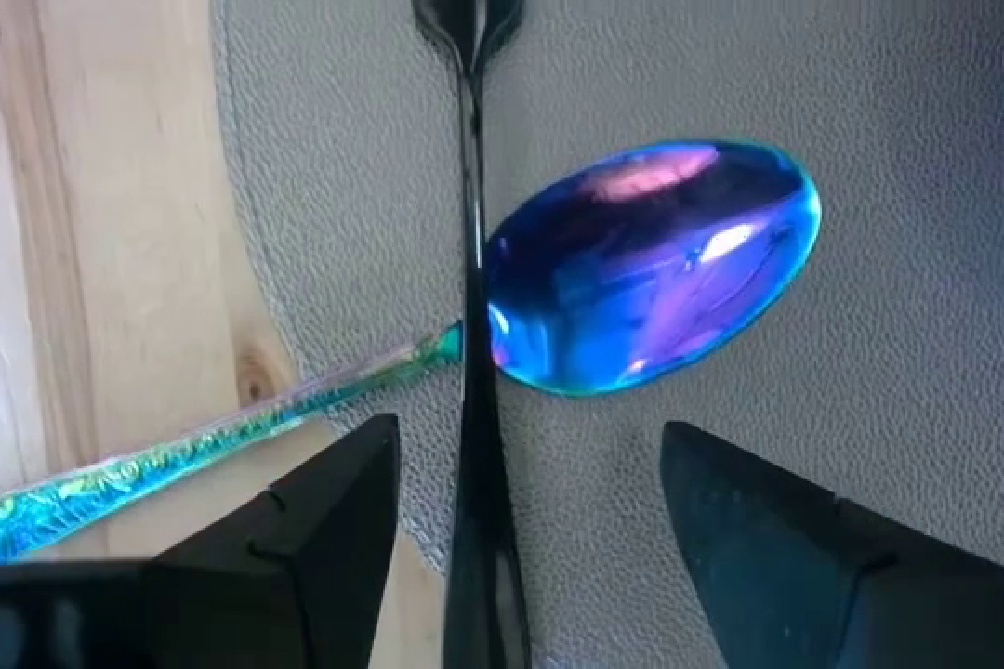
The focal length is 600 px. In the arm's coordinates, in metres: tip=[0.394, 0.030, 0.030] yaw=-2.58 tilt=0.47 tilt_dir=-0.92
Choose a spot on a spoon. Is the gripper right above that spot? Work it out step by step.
Spoon: at (646, 270)
Spot straight below the gripper: (535, 440)
Gap right in the image: about 0.018 m
Gap up in the image: about 0.030 m
Image right, in the arm's axes = (cos(yaw), sin(yaw)) = (cos(-2.58), sin(-2.58)) = (-0.846, -0.533)
Image up, in the arm's axes = (-sin(yaw), cos(yaw)) = (0.533, -0.846)
Move = gap right * image right + gap up * image up = 0.018 * (-0.846, -0.533) + 0.030 * (0.533, -0.846) = (0.001, -0.035) m
Goal = tip + move = (0.394, 0.030) + (0.001, -0.035) = (0.395, -0.005) m
Distance to move = sqrt(0.001^2 + (-0.035)^2) = 0.035 m
Lined up (within 0.02 m)? 0.035 >= 0.02, so no
